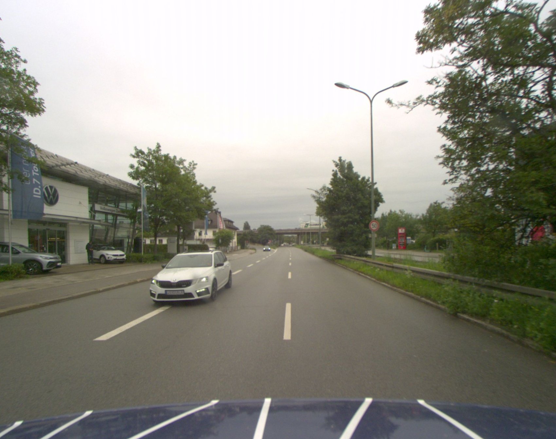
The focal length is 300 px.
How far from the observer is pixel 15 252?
14.7 metres

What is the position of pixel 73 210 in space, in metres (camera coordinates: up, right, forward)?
(0.64, -15.31, 22.03)

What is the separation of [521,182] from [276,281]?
982 centimetres

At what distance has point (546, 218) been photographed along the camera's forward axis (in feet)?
13.0

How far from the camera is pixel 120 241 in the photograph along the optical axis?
33.3 m

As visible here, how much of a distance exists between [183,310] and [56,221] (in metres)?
17.4

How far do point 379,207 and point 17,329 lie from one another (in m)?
21.1

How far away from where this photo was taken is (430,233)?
5067cm

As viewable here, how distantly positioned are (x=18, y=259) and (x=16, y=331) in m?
11.4

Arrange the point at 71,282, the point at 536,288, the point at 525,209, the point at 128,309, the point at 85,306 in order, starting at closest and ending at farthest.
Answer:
the point at 525,209 → the point at 536,288 → the point at 128,309 → the point at 85,306 → the point at 71,282

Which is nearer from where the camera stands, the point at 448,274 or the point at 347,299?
the point at 448,274

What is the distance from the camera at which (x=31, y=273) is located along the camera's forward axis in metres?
14.8

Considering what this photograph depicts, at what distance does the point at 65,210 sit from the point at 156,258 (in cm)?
878

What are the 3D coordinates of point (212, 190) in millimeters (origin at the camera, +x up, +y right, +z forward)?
(3256, -7651, 34895)

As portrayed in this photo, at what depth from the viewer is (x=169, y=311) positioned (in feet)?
25.5

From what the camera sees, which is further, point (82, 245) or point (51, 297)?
point (82, 245)

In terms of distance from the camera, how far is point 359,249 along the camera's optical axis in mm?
21212

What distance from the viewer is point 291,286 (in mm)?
11487

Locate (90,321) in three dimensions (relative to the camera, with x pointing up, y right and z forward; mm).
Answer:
(-2477, -4549, 6882)

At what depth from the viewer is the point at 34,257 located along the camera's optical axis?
15.0 metres

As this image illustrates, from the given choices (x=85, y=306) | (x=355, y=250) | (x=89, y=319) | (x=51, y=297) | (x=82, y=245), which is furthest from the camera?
(x=82, y=245)

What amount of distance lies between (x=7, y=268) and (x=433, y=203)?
50460mm

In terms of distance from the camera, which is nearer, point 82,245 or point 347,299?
point 347,299
